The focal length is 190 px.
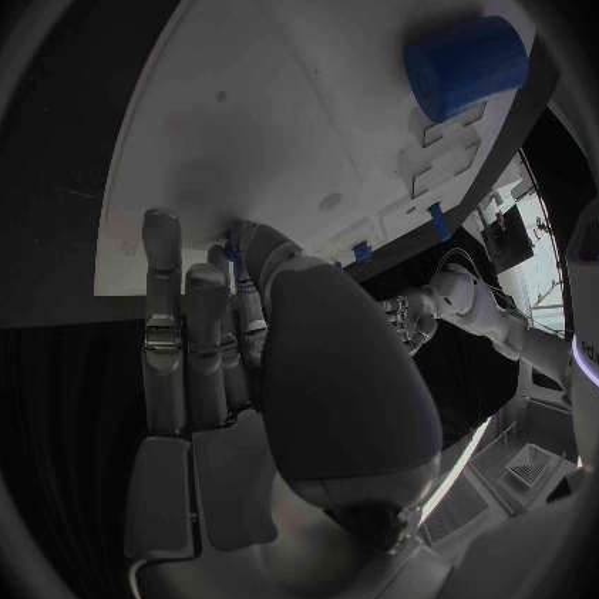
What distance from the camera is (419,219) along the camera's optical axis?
0.266 meters

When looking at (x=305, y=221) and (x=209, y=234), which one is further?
(x=305, y=221)

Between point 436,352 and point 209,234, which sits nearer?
point 209,234

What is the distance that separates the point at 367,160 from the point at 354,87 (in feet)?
0.179

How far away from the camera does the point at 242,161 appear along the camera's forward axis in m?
0.072

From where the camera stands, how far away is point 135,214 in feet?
0.210

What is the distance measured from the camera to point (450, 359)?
0.976 meters

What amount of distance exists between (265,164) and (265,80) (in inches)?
1.37

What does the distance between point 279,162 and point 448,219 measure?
47.8cm

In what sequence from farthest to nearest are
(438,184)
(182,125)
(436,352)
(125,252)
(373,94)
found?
(436,352)
(438,184)
(125,252)
(373,94)
(182,125)

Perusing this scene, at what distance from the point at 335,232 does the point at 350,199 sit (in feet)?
0.232

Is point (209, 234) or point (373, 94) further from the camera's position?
point (209, 234)

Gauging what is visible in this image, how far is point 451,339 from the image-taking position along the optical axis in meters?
0.991

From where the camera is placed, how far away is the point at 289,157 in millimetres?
81

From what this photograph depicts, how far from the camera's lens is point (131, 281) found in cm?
13.0

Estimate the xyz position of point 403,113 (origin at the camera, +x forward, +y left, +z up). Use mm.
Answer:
(82, -61, 86)

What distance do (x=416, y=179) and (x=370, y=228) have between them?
0.108 meters

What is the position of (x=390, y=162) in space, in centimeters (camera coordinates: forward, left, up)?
(12.3, -7.0, 8.3)

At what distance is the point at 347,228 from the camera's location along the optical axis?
207 mm

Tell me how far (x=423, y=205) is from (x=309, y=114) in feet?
0.733

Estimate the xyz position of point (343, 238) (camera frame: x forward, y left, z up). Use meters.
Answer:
(0.230, -0.055, 0.060)

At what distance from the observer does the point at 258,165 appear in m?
0.078

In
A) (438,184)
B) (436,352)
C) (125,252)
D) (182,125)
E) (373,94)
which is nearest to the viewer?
(182,125)
